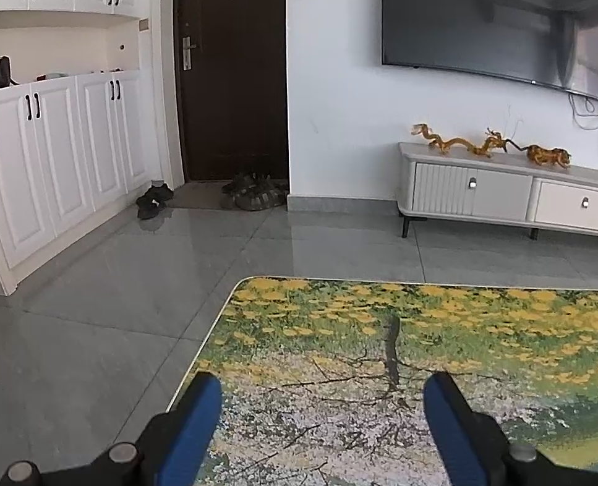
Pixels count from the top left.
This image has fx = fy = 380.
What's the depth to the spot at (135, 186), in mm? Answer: 2448 mm
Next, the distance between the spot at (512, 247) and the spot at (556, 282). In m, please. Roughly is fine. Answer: 0.35 m
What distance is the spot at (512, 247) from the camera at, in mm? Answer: 1662 mm
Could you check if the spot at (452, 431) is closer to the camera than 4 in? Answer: Yes
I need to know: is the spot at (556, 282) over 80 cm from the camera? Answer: Yes
